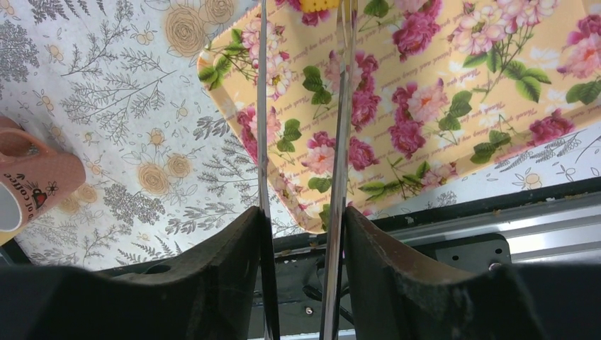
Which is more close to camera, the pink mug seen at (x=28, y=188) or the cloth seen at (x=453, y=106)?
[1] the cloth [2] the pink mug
1
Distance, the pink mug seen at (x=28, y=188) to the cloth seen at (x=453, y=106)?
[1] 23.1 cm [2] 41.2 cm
2
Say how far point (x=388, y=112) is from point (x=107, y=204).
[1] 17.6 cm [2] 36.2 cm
2
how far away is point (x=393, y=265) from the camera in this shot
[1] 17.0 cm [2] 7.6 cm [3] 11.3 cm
2
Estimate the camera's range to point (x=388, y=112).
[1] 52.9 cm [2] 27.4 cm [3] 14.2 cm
2
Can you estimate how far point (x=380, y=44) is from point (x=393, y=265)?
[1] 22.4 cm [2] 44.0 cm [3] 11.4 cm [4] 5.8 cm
1
